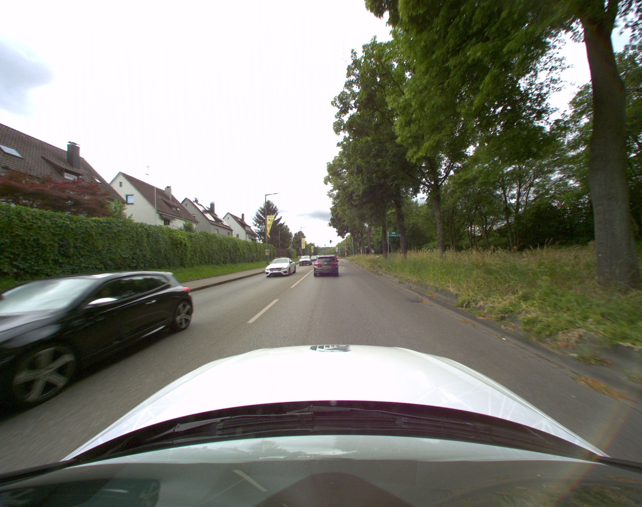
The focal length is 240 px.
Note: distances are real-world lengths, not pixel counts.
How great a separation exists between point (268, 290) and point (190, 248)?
1239 centimetres

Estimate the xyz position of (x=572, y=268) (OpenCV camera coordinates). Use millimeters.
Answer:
(6345, 373, 6007)

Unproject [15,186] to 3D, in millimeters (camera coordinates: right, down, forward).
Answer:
(-15656, -3378, 12855)

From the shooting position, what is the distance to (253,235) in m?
74.6

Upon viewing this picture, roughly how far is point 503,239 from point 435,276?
3013 cm

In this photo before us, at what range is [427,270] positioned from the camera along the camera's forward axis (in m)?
9.89

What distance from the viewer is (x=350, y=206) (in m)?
21.2

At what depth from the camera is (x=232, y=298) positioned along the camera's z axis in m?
9.37

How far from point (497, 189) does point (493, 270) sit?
962 inches

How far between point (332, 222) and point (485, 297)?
4078 cm

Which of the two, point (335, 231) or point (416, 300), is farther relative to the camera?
point (335, 231)

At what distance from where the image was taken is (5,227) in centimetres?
911

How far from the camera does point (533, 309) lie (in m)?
4.54

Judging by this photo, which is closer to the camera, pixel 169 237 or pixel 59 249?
pixel 59 249

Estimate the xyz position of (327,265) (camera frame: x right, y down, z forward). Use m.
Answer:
(0.44, 0.79, 16.59)

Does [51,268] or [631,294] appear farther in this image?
[51,268]

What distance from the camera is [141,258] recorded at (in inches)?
597

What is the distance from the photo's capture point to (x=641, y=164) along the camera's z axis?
504 inches

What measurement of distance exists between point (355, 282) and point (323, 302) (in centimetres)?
574

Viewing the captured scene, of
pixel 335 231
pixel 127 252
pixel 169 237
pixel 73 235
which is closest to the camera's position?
pixel 73 235

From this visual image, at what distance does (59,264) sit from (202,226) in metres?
38.5

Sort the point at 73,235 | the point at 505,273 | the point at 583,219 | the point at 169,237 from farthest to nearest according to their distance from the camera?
the point at 583,219 → the point at 169,237 → the point at 73,235 → the point at 505,273

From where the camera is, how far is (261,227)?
6019 centimetres
